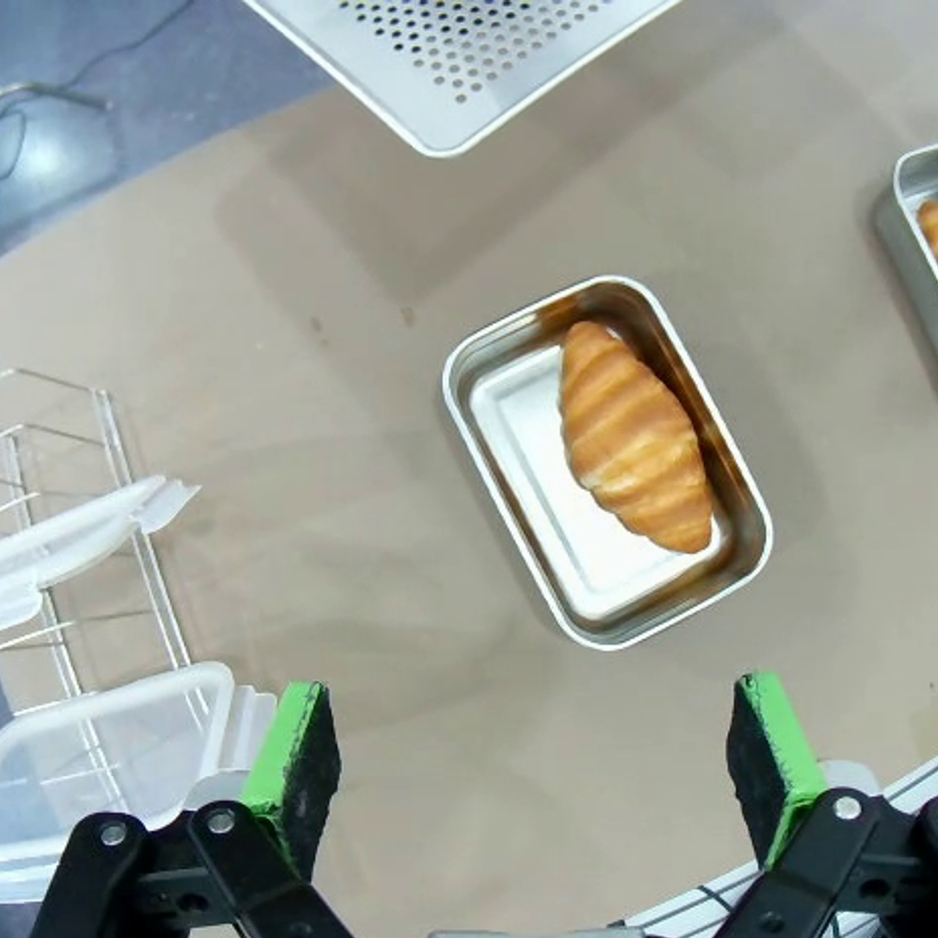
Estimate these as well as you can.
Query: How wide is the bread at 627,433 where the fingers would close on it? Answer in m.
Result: 0.068m.
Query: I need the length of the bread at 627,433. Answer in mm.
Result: 121mm.
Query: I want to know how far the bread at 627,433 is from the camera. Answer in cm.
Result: 38.9cm.
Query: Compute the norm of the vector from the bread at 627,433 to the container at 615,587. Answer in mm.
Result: 95mm.
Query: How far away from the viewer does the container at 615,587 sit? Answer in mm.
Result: 427mm.
